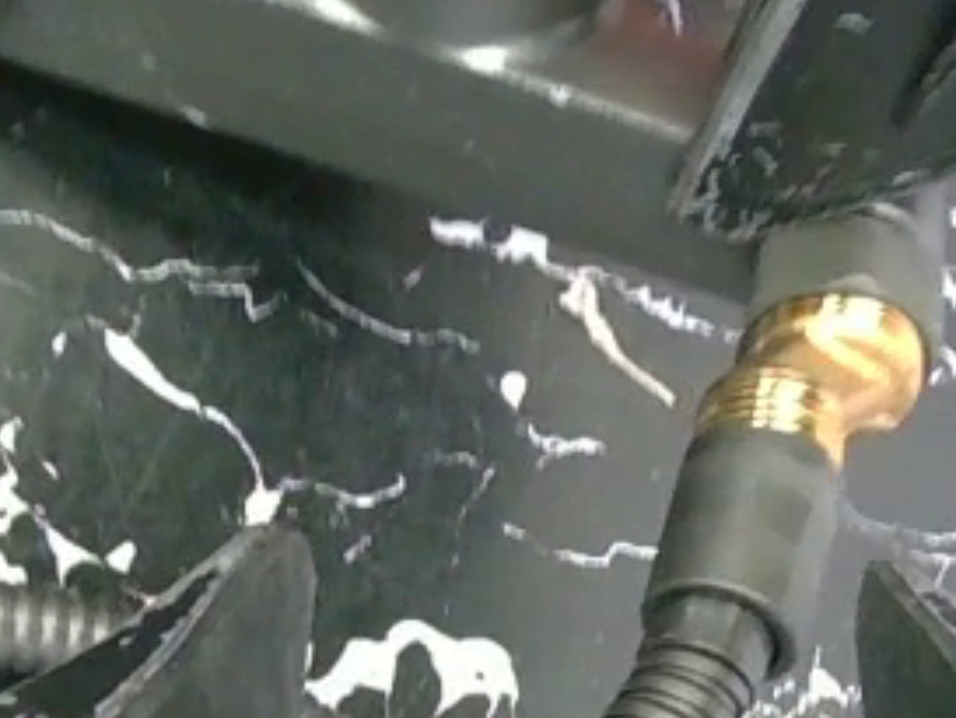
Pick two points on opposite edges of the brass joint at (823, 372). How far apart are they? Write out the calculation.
Physical span ≈ 2.6 cm
Endpoints: (740, 352), (920, 397)
Span in the image = √((920 - 740)² + (397 - 352)²) = 186 px
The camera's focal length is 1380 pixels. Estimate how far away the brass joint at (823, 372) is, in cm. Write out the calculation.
Depth = focal length · physical span / span in the image = 1380 · 2.6 / 186 = 19.3 cm
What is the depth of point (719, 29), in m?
0.323
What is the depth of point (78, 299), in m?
0.230
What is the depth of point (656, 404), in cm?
29.3
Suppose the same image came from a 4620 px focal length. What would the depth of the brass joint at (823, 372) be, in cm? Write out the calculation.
Depth = focal length · physical span / span in the image = 4620 · 2.6 / 186 = 64.6 cm
